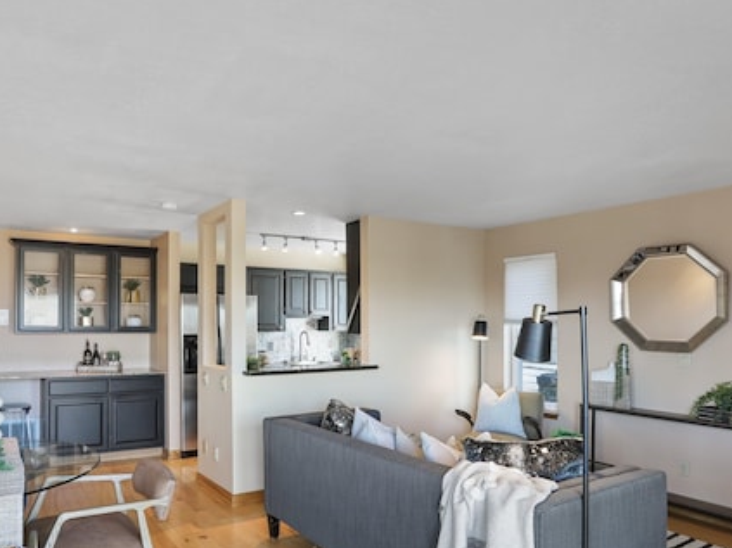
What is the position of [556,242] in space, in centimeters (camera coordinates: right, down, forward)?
(175, -28, 572)

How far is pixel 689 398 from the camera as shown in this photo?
185 inches

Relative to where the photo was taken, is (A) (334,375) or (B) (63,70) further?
(A) (334,375)

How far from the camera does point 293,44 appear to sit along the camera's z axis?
2.05 m

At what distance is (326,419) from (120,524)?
134 cm

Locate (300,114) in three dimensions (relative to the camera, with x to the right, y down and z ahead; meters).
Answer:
(-0.31, -0.74, 2.74)

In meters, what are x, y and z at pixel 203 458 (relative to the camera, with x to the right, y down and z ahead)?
(-1.41, 1.61, 4.93)

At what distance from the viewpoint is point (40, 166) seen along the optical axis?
3.43 metres

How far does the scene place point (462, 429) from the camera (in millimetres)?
6083

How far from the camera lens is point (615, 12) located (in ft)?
6.41

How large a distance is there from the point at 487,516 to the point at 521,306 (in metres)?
3.99

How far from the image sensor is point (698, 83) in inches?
101

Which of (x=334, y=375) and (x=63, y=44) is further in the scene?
(x=334, y=375)

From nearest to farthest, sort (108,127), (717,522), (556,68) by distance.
(556,68) → (108,127) → (717,522)

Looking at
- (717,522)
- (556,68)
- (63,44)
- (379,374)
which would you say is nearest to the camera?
(63,44)

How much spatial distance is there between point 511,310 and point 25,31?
16.9 ft

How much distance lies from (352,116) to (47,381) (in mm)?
4416

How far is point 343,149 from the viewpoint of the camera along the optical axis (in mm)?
3313

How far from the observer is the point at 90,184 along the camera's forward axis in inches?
153

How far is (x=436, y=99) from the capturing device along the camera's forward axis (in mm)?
2622

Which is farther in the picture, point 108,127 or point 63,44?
point 108,127

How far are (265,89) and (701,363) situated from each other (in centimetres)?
392

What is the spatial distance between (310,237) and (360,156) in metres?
3.34
